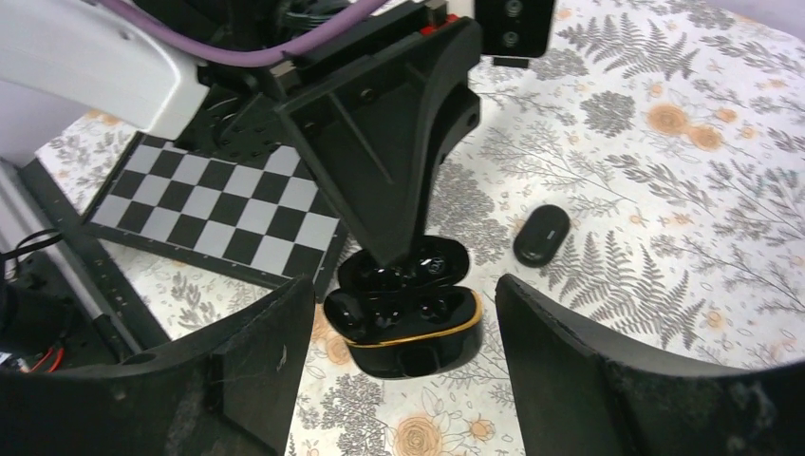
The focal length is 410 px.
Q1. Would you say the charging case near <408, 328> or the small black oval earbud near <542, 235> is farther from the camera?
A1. Probably the small black oval earbud.

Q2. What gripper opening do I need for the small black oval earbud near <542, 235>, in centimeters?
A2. That'd be about 3.8 centimeters.

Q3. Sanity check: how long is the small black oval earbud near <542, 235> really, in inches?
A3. 2.6 inches end to end.

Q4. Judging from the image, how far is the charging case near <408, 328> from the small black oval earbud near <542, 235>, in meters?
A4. That's roughly 0.265 meters.

